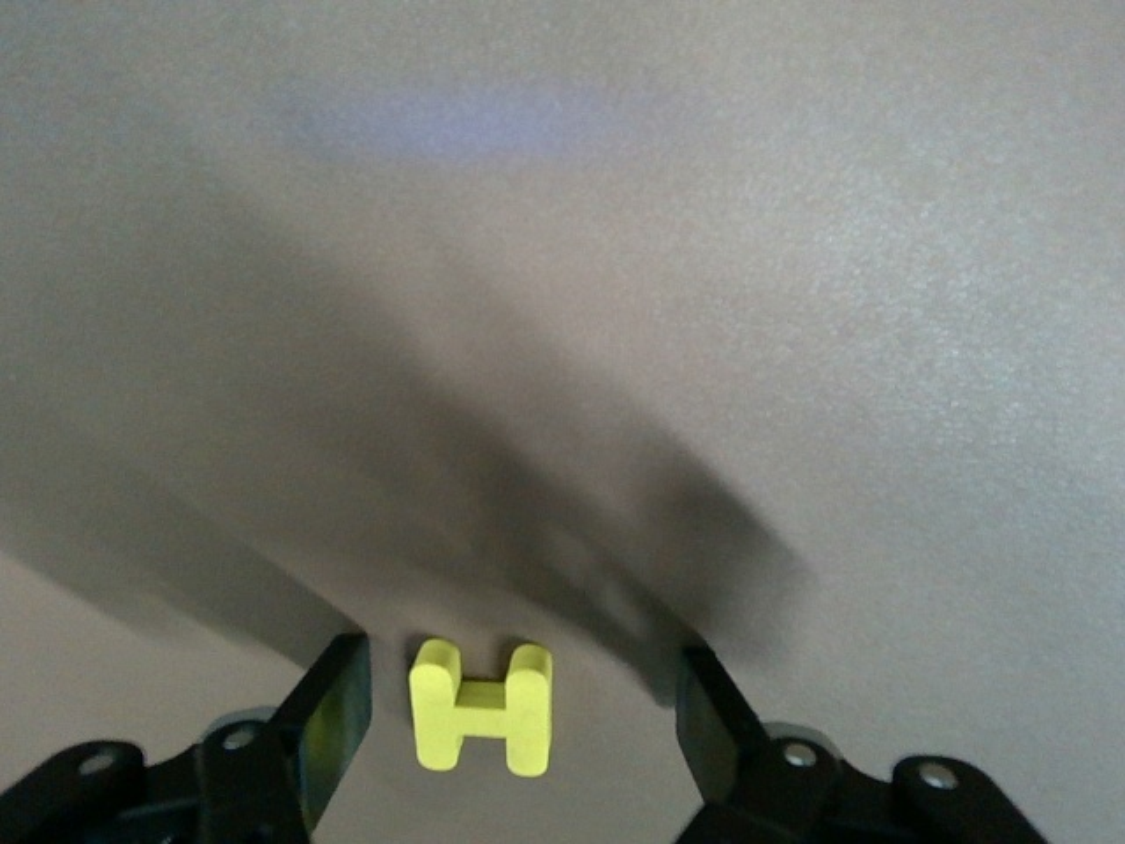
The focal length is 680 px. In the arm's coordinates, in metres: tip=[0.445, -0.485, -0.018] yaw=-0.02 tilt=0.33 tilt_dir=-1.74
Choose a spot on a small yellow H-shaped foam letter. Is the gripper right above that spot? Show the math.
Small yellow H-shaped foam letter: pixel (454, 707)
Where the gripper would land: (525, 687)
Gap right in the image ≈ -0.012 m
Gap up in the image ≈ 0.011 m (as if seen from straight overhead; perspective puts the point's pixel below the landing spot)
Image right, in the arm's axes = (cos(yaw), sin(yaw)) = (cos(-0.02), sin(-0.02)) = (1.000, -0.020)
Image up, in the arm's axes = (-sin(yaw), cos(yaw)) = (0.020, 1.000)
Move = gap right × image right + gap up × image up = -0.012 × (1.000, -0.020) + 0.011 × (0.020, 1.000) = (-0.012, 0.011) m
Target = tip + move = (0.445, -0.485) + (-0.012, 0.011) = (0.433, -0.474) m
Distance to move = √((-0.012)² + 0.011²) = 0.016 m
Lined up (within 0.02 m)? 0.016 < 0.02, so yes
